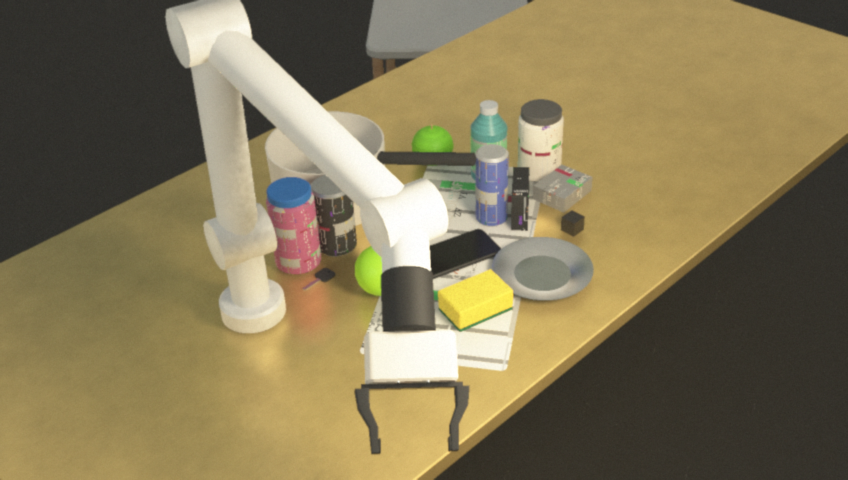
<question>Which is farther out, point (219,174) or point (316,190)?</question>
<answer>point (316,190)</answer>
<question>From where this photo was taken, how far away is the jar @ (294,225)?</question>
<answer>about 1.57 meters</answer>
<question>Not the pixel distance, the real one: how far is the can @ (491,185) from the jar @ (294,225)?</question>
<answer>about 0.33 meters</answer>
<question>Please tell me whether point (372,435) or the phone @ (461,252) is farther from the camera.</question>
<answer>the phone @ (461,252)</answer>
